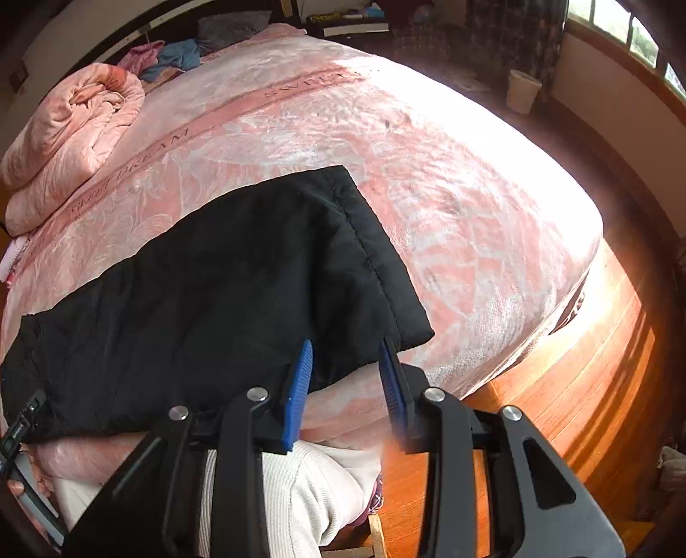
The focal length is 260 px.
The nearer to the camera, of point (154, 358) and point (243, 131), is point (154, 358).
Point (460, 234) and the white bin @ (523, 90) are 1.735 meters apart.
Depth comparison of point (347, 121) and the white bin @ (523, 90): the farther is the white bin @ (523, 90).
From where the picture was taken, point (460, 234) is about 0.232 meters away.
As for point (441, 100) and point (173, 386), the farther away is point (441, 100).
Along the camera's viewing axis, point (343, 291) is 0.168 meters out.
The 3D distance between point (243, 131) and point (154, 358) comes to 0.370 meters.
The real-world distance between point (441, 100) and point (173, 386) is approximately 0.554 meters.
